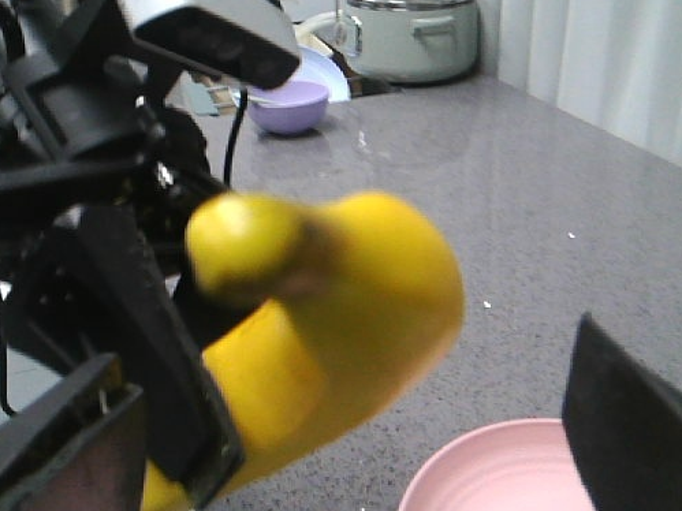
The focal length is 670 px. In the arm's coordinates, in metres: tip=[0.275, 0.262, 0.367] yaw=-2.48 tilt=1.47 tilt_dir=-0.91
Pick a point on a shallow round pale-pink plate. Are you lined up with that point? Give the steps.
Shallow round pale-pink plate: pixel (499, 493)
Spot straight below the gripper: (353, 397)
Gap right in the image ~ 0.087 m
Gap up in the image ~ 0.201 m (measured parallel to the ground, though from here the point appears below the landing spot)
Image right, in the arm's axes = (cos(yaw), sin(yaw)) = (cos(-2.48), sin(-2.48)) = (-0.789, -0.614)
Image up, in the arm's axes = (-sin(yaw), cos(yaw)) = (0.614, -0.789)
Move = gap right * image right + gap up * image up = 0.087 * (-0.789, -0.614) + 0.201 * (0.614, -0.789) = (0.055, -0.212) m
Goal = tip + move = (0.275, 0.262) + (0.055, -0.212) = (0.330, 0.050) m
Length of the move = sqrt(0.055**2 + (-0.212)**2) = 0.219 m
Lined up (within 0.02 m)? 0.219 >= 0.02, so no
